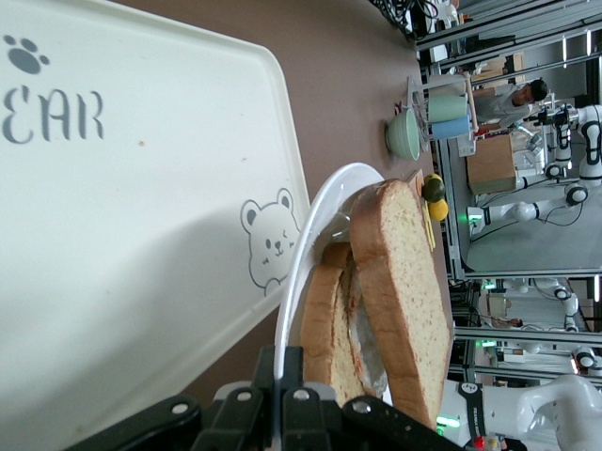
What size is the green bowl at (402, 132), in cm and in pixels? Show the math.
Real size ~ 10.0 cm
Edges: (400, 113), (404, 158)
Apparent size = sqrt((404 - 400)**2 + (158 - 113)**2) = 45 px
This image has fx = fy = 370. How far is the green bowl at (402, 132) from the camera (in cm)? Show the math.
Depth = focal length * real size / apparent size = 370 * 10.0 / 45 = 82.2 cm
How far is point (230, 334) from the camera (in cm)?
31.8
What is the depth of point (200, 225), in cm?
29.9
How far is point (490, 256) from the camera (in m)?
2.27
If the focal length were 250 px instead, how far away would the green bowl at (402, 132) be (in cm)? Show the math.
Depth = focal length * real size / apparent size = 250 * 10.0 / 45 = 55.6 cm
